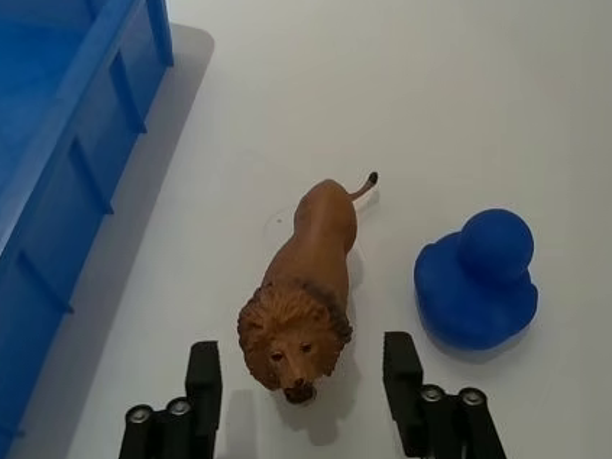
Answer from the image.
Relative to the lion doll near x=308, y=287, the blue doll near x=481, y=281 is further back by 3.9 centimetres.
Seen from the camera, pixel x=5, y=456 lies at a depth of 18.8 centimetres.
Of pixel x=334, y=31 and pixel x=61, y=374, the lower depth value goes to pixel x=61, y=374.
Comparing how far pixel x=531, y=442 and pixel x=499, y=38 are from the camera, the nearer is pixel x=531, y=442.
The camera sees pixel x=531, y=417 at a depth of 20.7 centimetres.
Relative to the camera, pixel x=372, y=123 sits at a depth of 27.9 centimetres.
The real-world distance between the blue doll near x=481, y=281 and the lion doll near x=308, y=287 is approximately 7.3 centimetres.
